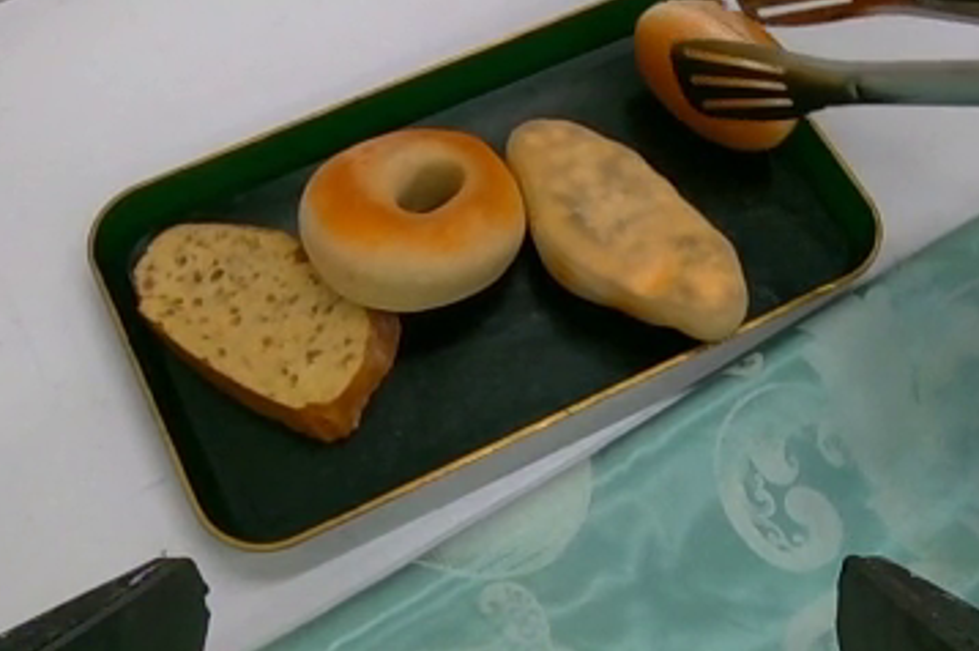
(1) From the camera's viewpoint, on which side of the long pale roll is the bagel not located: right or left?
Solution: Right
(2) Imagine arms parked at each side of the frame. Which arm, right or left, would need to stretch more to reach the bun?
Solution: Left
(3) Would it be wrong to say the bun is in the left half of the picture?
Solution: Yes
